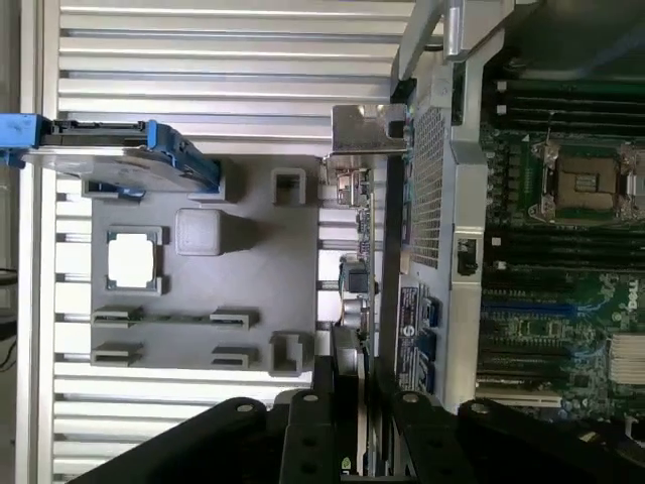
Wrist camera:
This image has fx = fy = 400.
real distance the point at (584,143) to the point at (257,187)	30cm
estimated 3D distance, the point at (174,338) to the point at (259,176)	17cm
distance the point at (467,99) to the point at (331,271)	21cm
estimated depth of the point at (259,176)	38cm
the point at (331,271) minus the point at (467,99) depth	16cm
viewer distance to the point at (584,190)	35cm
